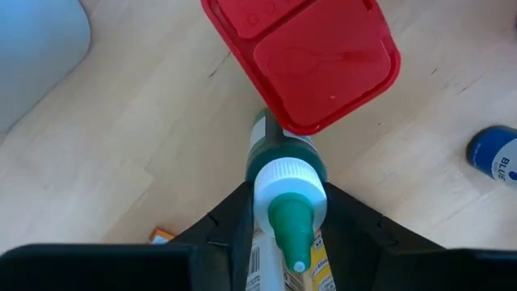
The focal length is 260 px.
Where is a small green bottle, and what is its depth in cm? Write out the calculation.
Position in the image: (286, 170)
Opposite edges: (254, 190), (324, 190)
Size in the image = 324 − 254 = 70 px
Real size ≈ 2.3 cm
Distance from the camera = focal length × real size / size in the image = 260 × 2.3 / 70 = 8.5 cm
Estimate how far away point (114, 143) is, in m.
0.18
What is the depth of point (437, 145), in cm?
18.5
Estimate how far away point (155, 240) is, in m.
0.20
